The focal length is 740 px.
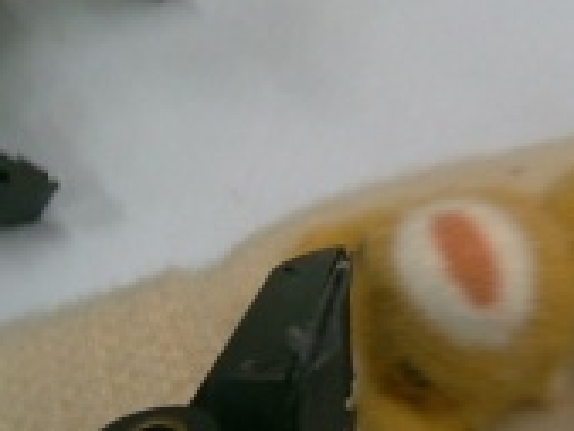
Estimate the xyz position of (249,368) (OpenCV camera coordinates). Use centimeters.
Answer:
(-0.3, 1.5, 7.4)

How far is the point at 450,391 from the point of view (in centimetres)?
12.5

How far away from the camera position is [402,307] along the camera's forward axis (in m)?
0.126

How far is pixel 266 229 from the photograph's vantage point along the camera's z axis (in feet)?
0.638

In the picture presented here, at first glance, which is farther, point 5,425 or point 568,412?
point 5,425

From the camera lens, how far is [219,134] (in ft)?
0.720

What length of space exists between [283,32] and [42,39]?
0.257 feet

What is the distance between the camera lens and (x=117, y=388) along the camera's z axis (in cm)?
17.2

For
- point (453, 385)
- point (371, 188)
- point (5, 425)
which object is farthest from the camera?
point (371, 188)

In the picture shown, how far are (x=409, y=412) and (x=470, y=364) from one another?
14 millimetres

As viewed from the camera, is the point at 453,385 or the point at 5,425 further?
the point at 5,425

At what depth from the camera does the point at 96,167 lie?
22.1cm

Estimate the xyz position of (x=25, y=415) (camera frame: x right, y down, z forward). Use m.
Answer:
(-0.056, 0.044, 0.174)

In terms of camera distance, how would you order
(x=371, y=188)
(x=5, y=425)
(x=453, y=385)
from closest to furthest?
(x=453, y=385), (x=5, y=425), (x=371, y=188)

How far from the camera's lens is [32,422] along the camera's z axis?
0.565 ft

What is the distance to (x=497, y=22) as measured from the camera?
0.225 m

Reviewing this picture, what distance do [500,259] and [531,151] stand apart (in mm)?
66

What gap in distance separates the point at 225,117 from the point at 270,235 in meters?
0.048

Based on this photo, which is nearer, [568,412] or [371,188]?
[568,412]

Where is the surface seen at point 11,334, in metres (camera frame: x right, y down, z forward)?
(-0.063, 0.029, 0.190)

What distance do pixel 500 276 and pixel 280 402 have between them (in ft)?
0.244

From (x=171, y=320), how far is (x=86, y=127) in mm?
77

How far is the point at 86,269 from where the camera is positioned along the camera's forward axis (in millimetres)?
199
